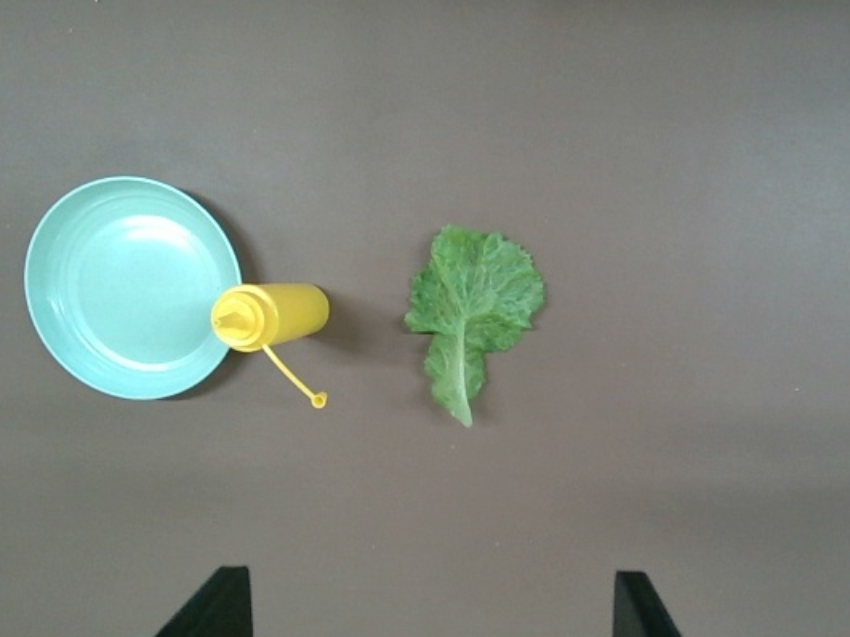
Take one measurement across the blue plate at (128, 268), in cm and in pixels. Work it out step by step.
Actual span ≈ 19.7 cm
Opposite edges: (108, 393), (151, 181)
Apparent span = √((151 - 108)² + (393 - 181)²) = 216 px
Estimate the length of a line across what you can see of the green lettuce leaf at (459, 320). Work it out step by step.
Actual span ≈ 13.8 cm
Opposite edges: (426, 373), (508, 243)
Apparent span = √((508 - 426)² + (373 - 243)²) = 154 px
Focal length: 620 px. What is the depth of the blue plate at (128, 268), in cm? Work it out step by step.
Depth = focal length × actual span / apparent span = 620 × 19.7 / 216 = 56.5 cm
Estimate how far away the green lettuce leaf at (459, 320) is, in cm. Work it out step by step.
Depth = focal length × actual span / apparent span = 620 × 13.8 / 154 = 55.6 cm
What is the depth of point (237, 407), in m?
0.59
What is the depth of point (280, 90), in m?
0.55
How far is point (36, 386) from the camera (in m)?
0.59
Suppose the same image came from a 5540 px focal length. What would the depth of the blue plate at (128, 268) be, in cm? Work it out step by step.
Depth = focal length × actual span / apparent span = 5540 × 19.7 / 216 = 505.3 cm
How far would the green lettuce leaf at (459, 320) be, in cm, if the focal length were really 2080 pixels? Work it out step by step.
Depth = focal length × actual span / apparent span = 2080 × 13.8 / 154 = 186.4 cm
